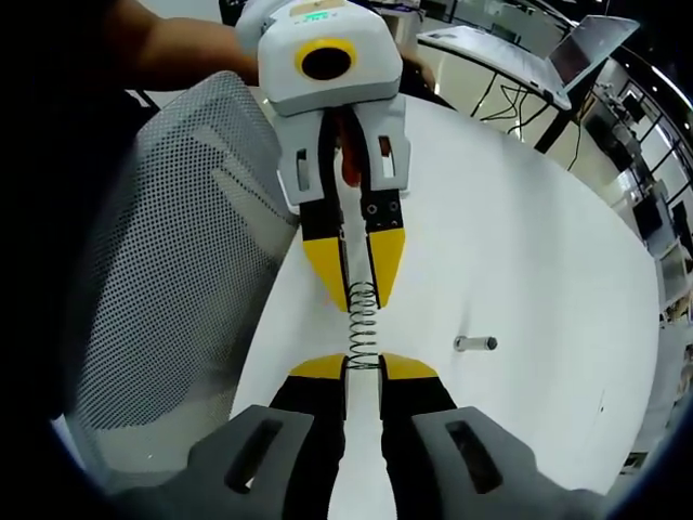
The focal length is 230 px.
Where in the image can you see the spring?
(363,319)

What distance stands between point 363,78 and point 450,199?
20.9 centimetres

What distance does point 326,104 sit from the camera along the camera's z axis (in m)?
0.114

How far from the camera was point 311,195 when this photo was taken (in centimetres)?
13.2

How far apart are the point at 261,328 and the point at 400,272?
0.149 metres

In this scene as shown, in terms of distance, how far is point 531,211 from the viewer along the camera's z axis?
26.8 centimetres

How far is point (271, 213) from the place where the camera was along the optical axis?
0.246 m

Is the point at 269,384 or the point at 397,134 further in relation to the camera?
the point at 269,384

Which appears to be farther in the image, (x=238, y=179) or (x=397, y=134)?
(x=238, y=179)

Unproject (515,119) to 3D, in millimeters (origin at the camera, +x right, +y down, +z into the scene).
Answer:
(590, -507, 573)

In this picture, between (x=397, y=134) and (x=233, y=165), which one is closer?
(x=397, y=134)

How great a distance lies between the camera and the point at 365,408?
0.583 ft

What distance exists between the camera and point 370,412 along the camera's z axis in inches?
6.95

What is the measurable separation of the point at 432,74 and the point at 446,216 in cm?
89.5

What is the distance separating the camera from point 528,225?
258mm

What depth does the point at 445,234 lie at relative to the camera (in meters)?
0.246

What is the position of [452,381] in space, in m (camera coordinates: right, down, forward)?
(0.095, 0.121, 0.187)

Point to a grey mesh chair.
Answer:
(174, 249)

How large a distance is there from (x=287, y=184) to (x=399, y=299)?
148mm

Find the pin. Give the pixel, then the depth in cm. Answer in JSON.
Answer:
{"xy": [475, 342], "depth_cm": 16.6}
